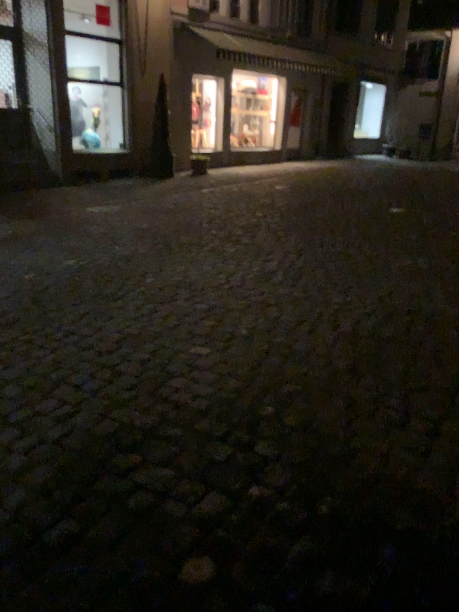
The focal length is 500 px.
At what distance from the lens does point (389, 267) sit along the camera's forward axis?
4.74 metres

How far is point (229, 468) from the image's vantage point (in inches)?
81.1

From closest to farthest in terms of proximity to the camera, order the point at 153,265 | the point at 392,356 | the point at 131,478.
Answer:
1. the point at 131,478
2. the point at 392,356
3. the point at 153,265

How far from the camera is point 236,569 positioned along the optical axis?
1.60 metres

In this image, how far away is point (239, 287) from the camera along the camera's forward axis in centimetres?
430

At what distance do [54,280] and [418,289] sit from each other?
3.22 meters

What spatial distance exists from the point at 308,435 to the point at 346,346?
1004mm

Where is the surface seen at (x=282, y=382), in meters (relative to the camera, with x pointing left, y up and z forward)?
(-0.29, -0.46, 2.75)

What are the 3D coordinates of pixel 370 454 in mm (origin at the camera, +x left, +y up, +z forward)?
(-593, -647, 2088)

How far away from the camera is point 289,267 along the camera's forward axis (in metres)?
4.82

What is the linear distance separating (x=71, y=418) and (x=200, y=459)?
0.75 m

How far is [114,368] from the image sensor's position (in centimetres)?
296

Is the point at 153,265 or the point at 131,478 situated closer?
the point at 131,478

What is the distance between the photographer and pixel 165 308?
12.7 ft

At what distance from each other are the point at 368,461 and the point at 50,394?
1.67m

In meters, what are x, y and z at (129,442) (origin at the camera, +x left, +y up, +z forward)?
(0.45, -0.65, 2.26)

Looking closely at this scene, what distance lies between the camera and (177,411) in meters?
2.50

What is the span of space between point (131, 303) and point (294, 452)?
2.22 meters

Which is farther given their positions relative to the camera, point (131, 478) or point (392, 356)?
point (392, 356)

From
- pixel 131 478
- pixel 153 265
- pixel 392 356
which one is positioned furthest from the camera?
pixel 153 265

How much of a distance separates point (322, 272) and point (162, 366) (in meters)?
2.22

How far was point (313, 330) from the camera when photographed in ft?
11.2
